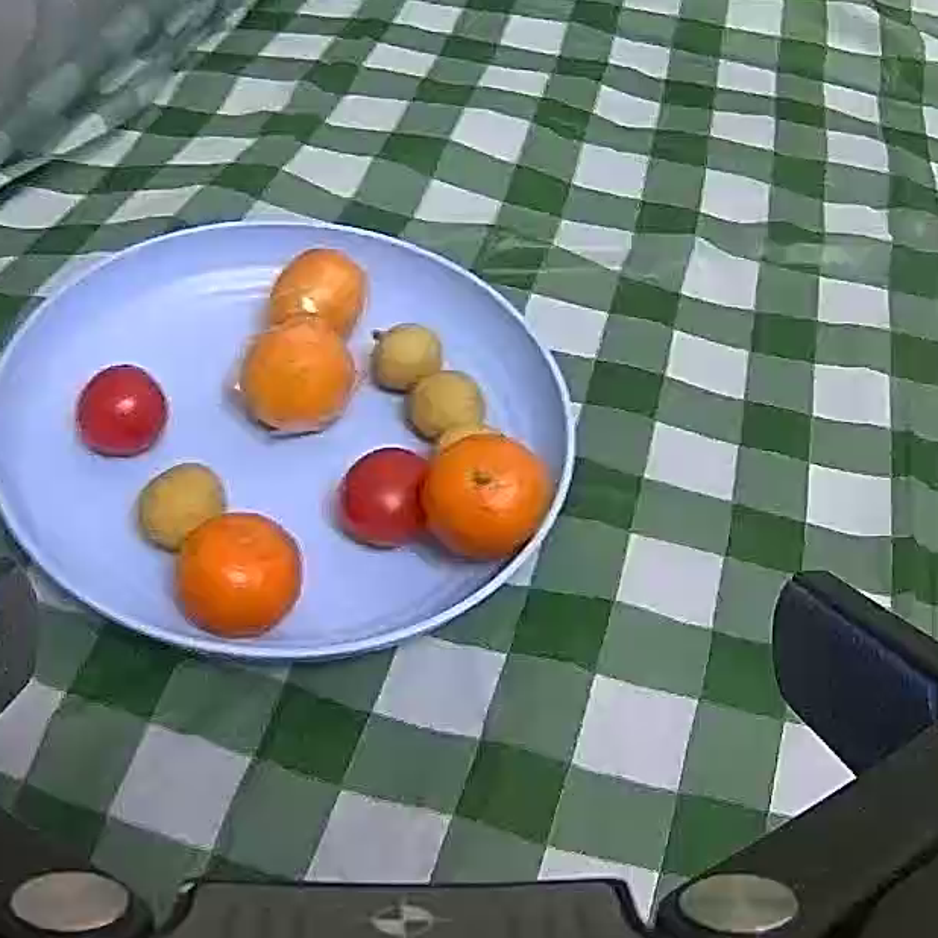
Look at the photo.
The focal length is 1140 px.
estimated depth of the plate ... 42.7 centimeters
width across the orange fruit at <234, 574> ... 3.7 centimeters
